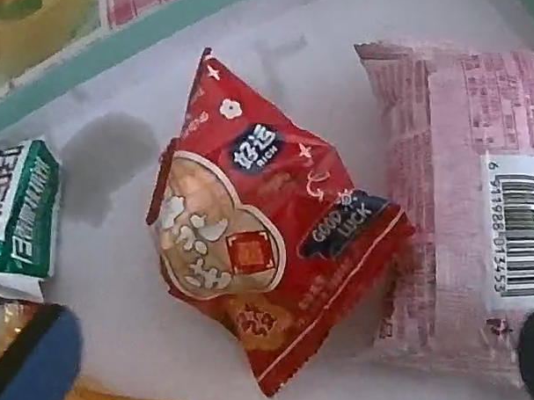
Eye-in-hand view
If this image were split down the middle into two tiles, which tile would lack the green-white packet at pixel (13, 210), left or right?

right

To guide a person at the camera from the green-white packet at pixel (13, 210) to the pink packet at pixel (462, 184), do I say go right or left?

right

